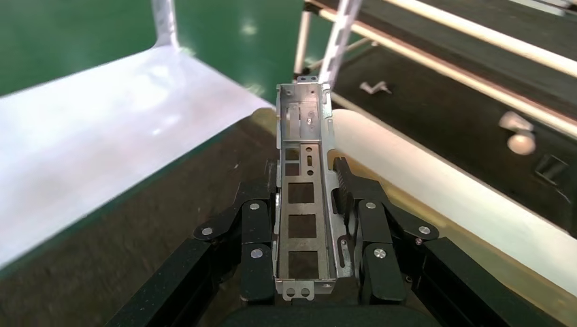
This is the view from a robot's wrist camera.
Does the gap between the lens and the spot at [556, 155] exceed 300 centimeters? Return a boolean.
False
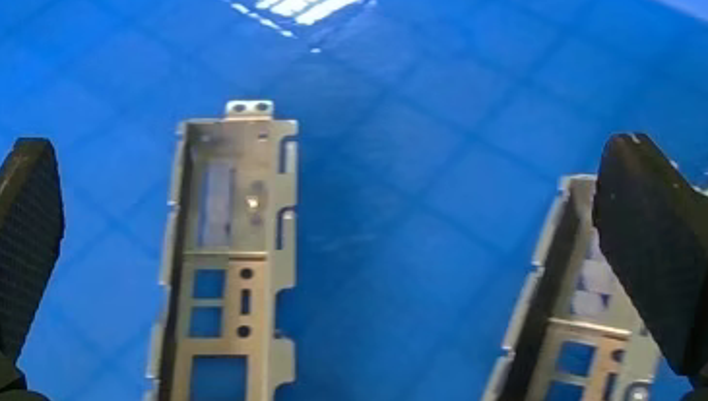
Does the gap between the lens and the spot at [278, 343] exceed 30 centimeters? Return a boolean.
False
